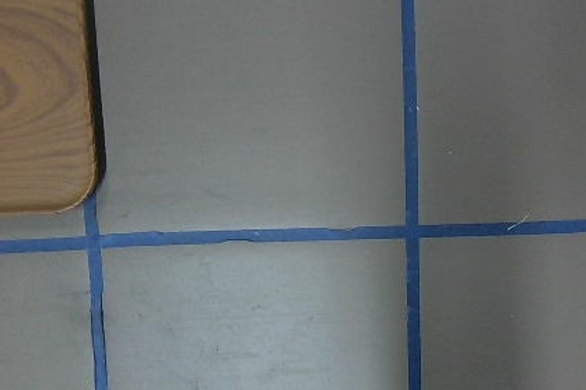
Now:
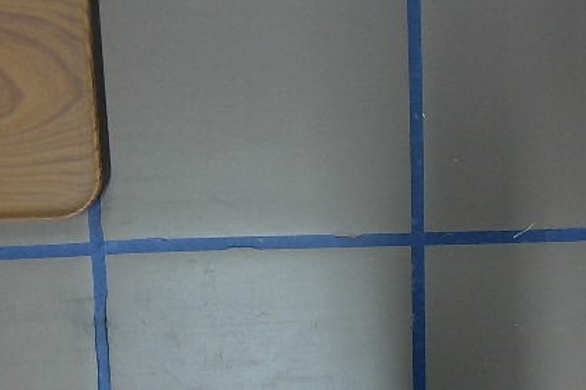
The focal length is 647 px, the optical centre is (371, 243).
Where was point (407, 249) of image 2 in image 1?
[402, 242]
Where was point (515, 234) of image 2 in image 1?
[509, 226]
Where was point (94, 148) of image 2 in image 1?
[89, 142]
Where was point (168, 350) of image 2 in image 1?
[164, 343]
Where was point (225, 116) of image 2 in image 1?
[220, 110]
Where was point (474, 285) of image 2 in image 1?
[469, 277]
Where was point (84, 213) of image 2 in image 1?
[80, 206]
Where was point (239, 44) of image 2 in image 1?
[234, 37]
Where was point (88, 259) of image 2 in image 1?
[84, 252]
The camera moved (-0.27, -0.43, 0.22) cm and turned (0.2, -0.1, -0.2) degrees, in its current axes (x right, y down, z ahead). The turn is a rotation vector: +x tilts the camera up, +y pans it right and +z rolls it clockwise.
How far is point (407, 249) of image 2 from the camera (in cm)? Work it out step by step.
Match in image 1: (402, 242)
Lens distortion: small
Corrected for the turn = (402, 242) rotated by (-0.2, 0.1, 0.2) degrees = (403, 244)
Parallax in y = 244 - 249 = -5 px, too small to triangulate
Depth by eye ≈ 49.1 cm
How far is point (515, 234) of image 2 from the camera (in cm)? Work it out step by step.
Match in image 1: (509, 226)
Lens distortion: small
Corrected for the turn = (509, 226) rotated by (-0.2, 0.1, 0.2) degrees = (510, 229)
Parallax in x = 510 - 515 = -5 px, too small to triangulate
Depth by eye ≈ 49.1 cm
